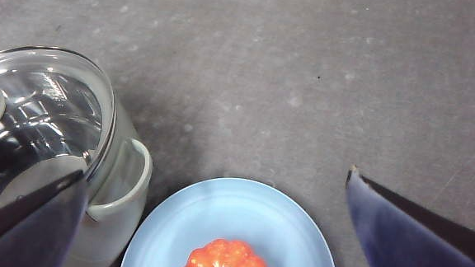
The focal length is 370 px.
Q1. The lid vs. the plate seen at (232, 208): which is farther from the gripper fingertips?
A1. The lid

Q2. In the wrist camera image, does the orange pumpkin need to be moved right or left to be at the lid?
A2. Left

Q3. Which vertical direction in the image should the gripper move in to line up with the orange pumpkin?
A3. Down

